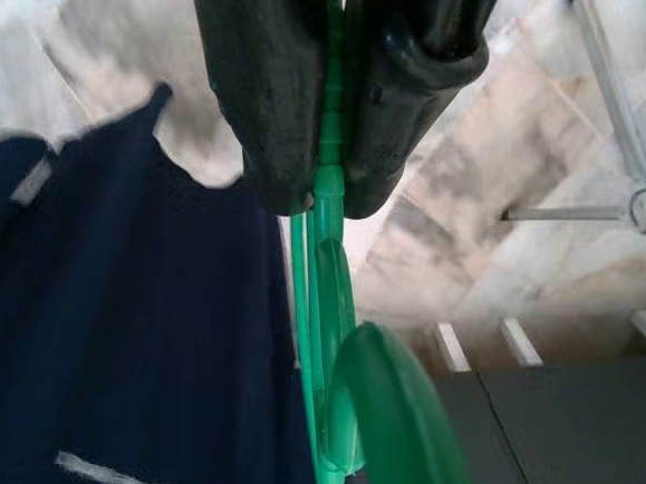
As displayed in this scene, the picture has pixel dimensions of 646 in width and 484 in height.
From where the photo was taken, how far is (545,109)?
853 millimetres

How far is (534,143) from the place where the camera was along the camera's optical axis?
2.943ft

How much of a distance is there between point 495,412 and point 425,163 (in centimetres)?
51.8

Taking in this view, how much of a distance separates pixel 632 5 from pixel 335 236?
3.049 feet

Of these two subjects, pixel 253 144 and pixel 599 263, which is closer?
pixel 253 144

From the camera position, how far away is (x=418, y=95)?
0.199 ft

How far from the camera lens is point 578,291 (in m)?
1.211

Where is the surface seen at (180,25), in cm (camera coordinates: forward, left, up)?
(67.3, 21.7, 33.0)

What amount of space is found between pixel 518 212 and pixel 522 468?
49.9 centimetres

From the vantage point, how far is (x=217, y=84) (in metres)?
0.061

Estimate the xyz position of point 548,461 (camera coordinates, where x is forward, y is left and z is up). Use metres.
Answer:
(0.847, -0.419, -0.408)

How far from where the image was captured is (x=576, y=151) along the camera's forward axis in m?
0.920

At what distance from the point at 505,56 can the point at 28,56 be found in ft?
2.539

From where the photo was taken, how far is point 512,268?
1.119 metres

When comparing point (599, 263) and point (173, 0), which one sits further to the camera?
point (599, 263)

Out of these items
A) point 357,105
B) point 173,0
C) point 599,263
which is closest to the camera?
point 357,105

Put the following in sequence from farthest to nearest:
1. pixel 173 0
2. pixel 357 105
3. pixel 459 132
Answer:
pixel 459 132 > pixel 173 0 > pixel 357 105

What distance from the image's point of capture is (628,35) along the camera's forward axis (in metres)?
0.785

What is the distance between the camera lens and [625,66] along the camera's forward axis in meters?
0.819

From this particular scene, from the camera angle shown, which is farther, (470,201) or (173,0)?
(470,201)

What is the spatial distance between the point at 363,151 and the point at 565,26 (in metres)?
0.869

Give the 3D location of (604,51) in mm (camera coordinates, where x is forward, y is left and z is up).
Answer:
(687, -425, 288)

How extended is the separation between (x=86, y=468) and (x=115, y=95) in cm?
64.2
